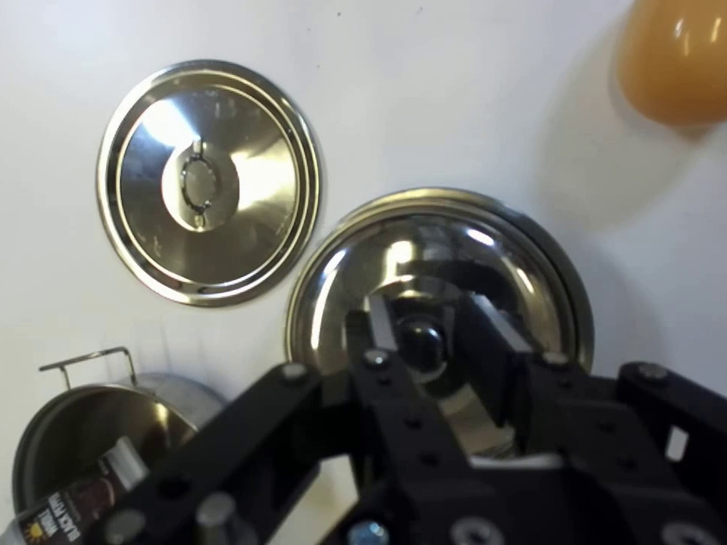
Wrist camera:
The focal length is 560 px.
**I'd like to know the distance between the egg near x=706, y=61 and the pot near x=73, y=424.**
They're about 25.7 centimeters apart.

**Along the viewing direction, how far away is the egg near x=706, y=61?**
14.8 centimeters or so.

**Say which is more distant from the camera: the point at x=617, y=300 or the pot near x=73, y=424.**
The pot near x=73, y=424 lies farther out.

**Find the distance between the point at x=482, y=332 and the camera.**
Its depth is about 16.0 centimeters.

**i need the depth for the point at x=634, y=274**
Around 19.7 centimeters.

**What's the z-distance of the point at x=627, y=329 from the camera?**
About 19.9 centimeters.

